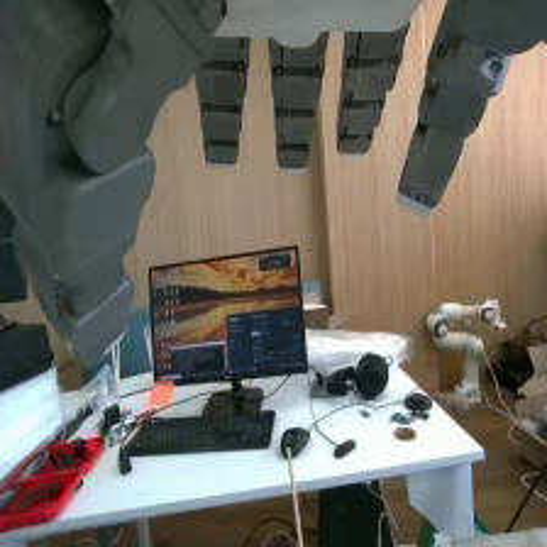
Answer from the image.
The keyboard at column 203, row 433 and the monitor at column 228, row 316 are 30 cm apart.
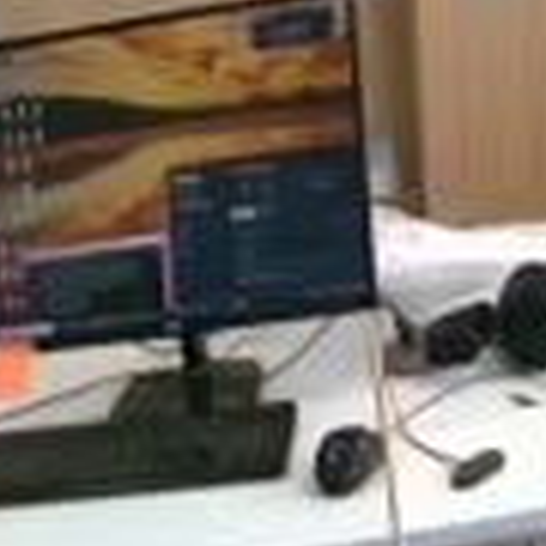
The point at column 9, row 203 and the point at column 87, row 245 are 12 cm apart.
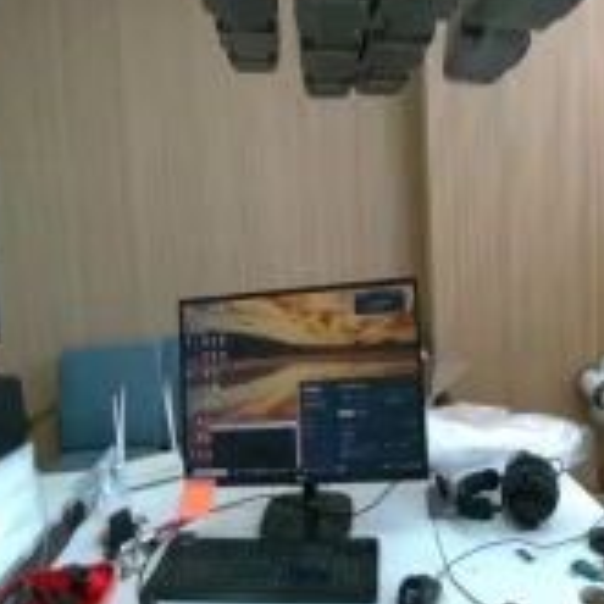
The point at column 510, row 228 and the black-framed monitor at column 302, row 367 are 187 cm apart.
